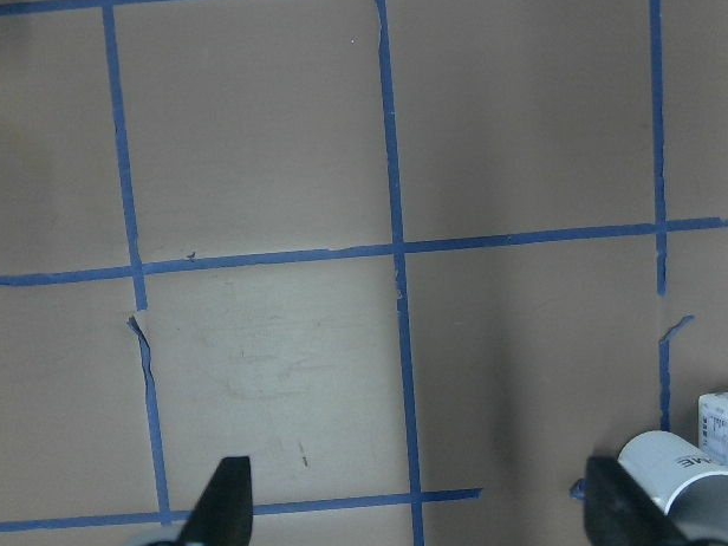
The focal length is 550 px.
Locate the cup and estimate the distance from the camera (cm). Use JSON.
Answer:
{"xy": [688, 478], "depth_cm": 42.6}

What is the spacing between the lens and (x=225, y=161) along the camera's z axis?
498mm

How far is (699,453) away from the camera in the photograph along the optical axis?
46.3 cm

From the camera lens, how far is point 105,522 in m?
0.532

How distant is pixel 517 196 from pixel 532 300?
9.7 cm

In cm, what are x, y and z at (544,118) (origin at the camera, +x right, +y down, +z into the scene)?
(16.2, -13.9, 49.2)

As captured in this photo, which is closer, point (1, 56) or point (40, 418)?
point (1, 56)

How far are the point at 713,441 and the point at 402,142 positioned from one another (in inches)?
15.71

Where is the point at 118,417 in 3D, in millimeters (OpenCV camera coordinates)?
(-232, 137, 522)

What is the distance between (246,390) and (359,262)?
161 mm

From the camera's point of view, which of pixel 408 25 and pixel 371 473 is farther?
pixel 371 473

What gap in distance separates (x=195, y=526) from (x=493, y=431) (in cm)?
44.8

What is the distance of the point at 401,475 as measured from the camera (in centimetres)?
52.4

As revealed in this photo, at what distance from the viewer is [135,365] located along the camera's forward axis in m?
0.517

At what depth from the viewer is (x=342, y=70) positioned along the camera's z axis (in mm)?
490

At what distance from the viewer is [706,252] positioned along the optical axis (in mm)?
502

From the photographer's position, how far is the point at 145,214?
504 millimetres
